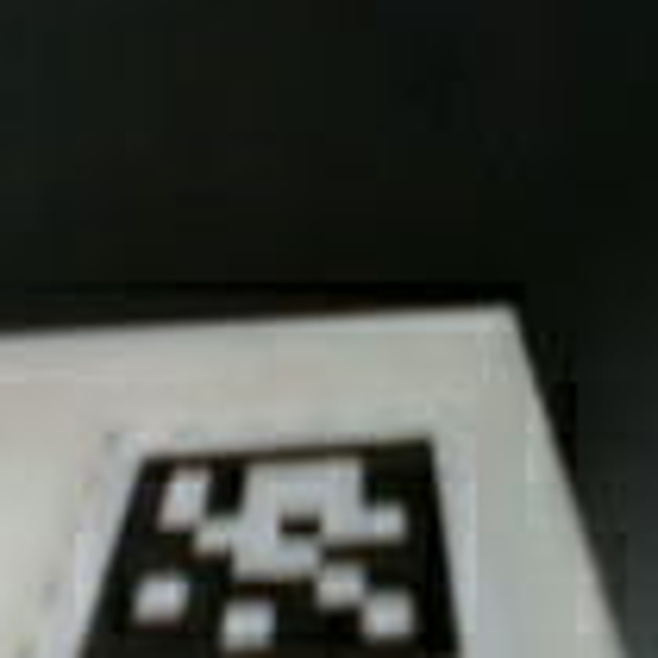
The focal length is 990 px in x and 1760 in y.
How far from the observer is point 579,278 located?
9.6 cm

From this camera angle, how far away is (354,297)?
0.098 meters

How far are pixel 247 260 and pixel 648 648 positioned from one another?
47 mm

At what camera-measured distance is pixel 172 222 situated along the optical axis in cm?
9.8

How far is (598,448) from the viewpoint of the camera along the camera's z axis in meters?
0.098

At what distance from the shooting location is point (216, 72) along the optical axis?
9.5 centimetres

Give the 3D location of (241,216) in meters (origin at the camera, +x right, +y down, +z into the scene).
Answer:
(-0.008, -0.006, 0.097)

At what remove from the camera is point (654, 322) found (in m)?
0.096

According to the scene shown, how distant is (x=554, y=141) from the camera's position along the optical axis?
0.309 feet

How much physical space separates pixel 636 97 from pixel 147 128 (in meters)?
0.047

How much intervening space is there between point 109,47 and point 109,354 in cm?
1.7

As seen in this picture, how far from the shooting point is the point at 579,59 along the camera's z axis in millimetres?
93

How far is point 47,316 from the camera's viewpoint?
100 millimetres

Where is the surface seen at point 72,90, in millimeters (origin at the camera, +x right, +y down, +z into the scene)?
(-24, -13, 97)

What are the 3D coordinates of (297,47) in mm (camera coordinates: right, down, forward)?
(-3, -15, 95)
